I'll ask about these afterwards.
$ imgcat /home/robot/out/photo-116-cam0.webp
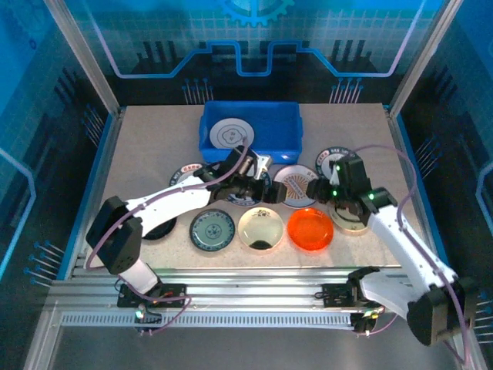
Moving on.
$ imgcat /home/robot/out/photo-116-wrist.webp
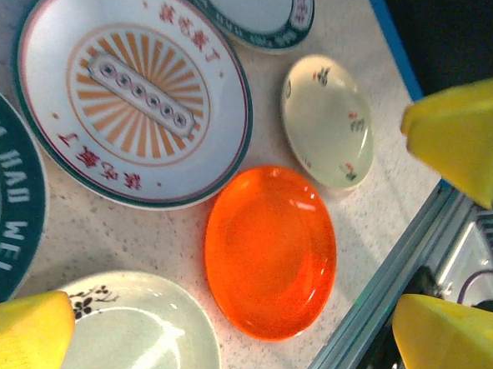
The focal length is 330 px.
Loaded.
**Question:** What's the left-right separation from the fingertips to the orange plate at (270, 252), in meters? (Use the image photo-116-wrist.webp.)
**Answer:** right 0.03 metres

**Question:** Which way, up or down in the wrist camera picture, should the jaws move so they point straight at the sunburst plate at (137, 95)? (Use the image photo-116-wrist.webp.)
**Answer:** up

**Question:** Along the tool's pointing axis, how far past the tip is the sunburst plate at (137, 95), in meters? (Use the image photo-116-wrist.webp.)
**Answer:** about 0.18 metres

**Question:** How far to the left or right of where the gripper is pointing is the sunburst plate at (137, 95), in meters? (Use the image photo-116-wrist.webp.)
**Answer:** left 0.07 metres

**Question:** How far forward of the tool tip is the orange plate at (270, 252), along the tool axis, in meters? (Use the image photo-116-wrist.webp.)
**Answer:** about 0.17 metres

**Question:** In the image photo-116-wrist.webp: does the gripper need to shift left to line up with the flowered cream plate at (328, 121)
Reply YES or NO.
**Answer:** NO

